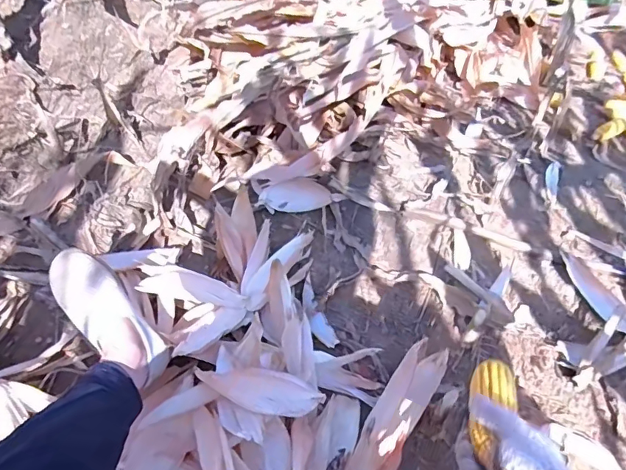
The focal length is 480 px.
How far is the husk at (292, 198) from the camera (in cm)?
116.3
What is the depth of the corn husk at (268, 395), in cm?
74.5
